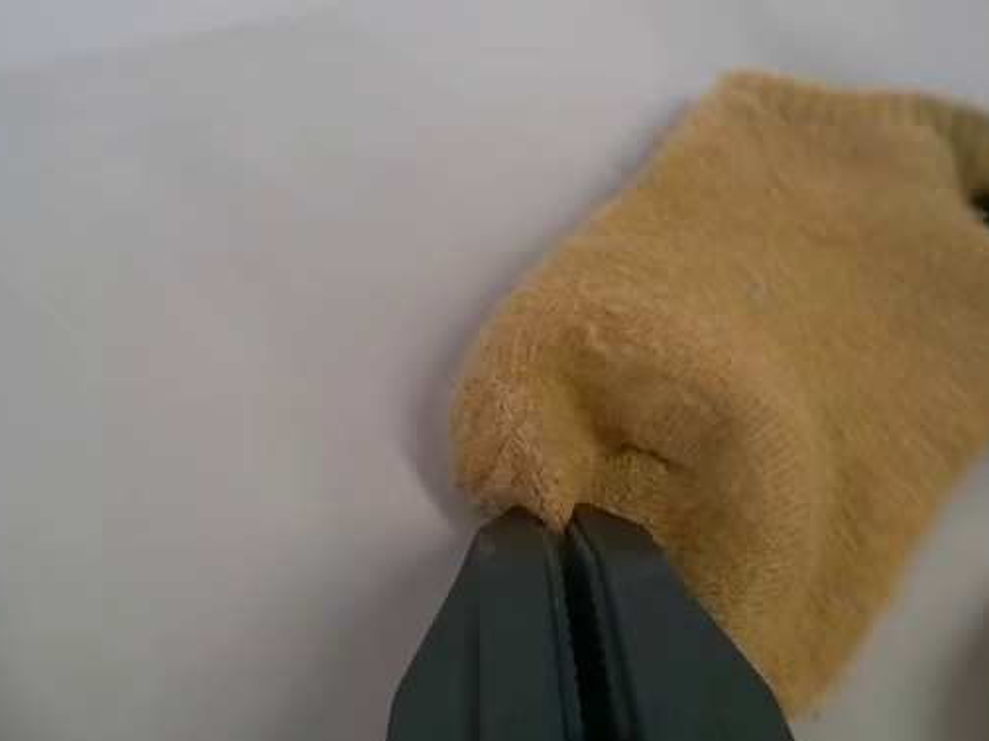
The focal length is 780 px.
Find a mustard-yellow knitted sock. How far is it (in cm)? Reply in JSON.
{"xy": [761, 362], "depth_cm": 10.7}
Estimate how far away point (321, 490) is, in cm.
10.2
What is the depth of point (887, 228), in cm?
14.1
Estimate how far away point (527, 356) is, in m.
0.10
